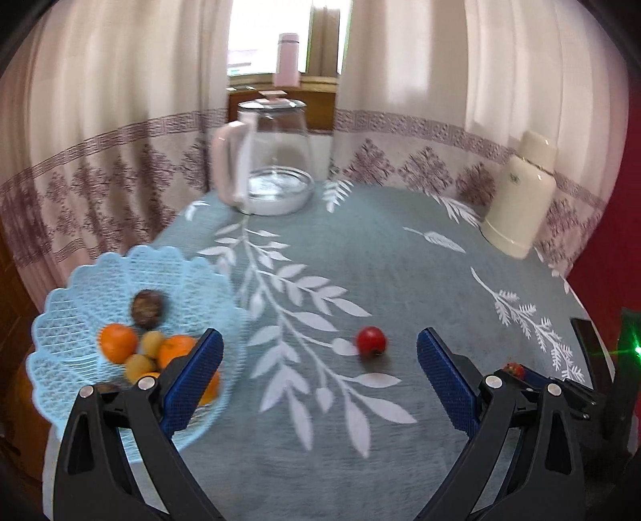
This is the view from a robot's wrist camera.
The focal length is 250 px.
What gripper opening do I need for the red tomato seen at (370, 339)? In m, please. Round it. about 0.03 m
Tell which is farther away: the blue basket or the orange seen at (179, 344). the blue basket
